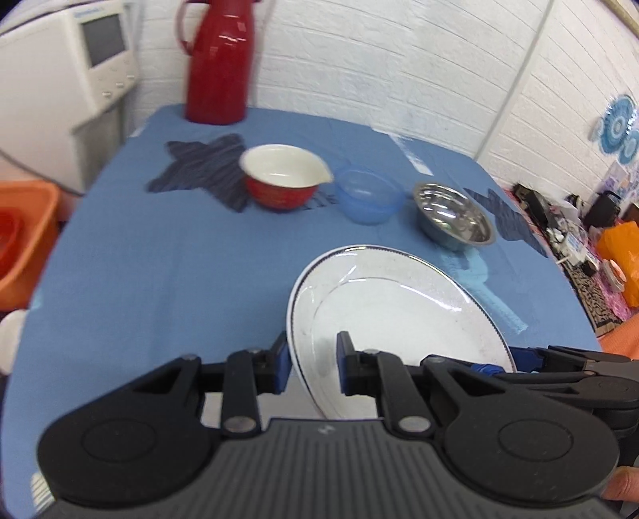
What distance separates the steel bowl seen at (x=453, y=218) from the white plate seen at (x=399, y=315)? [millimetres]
322
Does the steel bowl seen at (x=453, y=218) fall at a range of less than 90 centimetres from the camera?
yes
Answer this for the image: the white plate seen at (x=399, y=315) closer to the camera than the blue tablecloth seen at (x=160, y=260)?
yes
